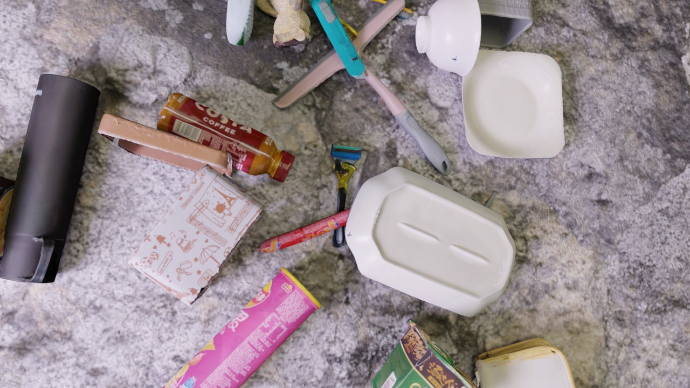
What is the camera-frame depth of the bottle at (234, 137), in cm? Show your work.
Edge pixels: (162, 107), (289, 171)
Actual size parallel to the image plane ≈ 18.6 cm
Size in pixels = √((289 − 162)² + (171 − 107)²) = 142 px
Focal length ≈ 490 px
Depth = focal length × actual size ÷ size in pixels = 490 × 18.6 ÷ 142 = 64.2 cm
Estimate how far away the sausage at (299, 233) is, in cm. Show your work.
Edge pixels: (260, 250), (348, 216)
Actual size parallel to the image plane ≈ 12.7 cm
Size in pixels = √((348 − 260)² + (250 − 216)²) = 94 px
Depth = focal length × actual size ÷ size in pixels = 490 × 12.7 ÷ 94 = 66.2 cm
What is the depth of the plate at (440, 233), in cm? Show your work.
Edge pixels: (350, 207), (510, 273)
Actual size parallel to the image plane ≈ 23.6 cm
Size in pixels = √((510 − 350)² + (273 − 207)²) = 173 px
Depth = focal length × actual size ÷ size in pixels = 490 × 23.6 ÷ 173 = 66.8 cm
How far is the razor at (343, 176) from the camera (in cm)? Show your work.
Edge pixels: (348, 146), (334, 246)
Actual size parallel to the image plane ≈ 14.1 cm
Size in pixels = √((348 − 334)² + (246 − 146)²) = 101 px
Depth = focal length × actual size ÷ size in pixels = 490 × 14.1 ÷ 101 = 68.4 cm
